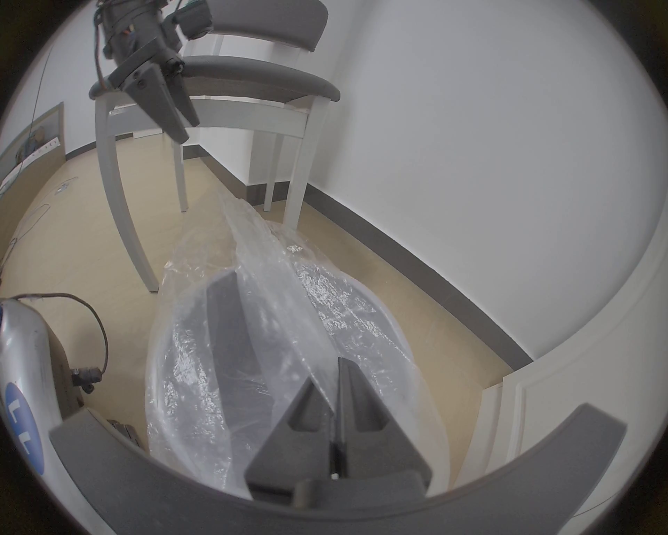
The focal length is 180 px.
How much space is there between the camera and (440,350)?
0.465 meters

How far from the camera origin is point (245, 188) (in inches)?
24.47

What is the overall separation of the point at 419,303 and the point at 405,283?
0.302 ft

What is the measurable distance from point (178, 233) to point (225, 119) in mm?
469

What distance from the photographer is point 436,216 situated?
0.516 metres

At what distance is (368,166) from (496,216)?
17.75 inches

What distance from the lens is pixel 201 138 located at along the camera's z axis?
810 mm

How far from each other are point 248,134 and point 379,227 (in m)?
0.589

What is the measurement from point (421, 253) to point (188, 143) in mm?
1487

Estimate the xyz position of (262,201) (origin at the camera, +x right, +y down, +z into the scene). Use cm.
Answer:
(-30.3, -28.5, 70.8)

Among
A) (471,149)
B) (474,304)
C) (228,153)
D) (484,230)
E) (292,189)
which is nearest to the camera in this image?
(292,189)

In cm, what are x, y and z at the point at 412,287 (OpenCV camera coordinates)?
(28.8, 7.1, 63.1)

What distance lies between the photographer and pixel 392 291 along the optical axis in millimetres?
586

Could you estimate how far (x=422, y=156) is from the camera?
1.530 ft

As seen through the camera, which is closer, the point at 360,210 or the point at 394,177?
the point at 394,177

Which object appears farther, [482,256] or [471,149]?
[482,256]

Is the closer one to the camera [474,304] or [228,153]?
[474,304]

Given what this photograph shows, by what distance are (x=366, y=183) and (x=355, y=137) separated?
0.180 meters

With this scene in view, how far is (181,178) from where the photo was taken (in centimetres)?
46.0

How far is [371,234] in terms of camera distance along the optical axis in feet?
2.272

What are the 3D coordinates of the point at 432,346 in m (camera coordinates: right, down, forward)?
(0.294, 0.230, 0.471)

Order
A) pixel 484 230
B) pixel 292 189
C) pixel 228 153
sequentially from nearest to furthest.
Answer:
1. pixel 292 189
2. pixel 484 230
3. pixel 228 153

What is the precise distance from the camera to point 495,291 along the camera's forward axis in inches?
18.28
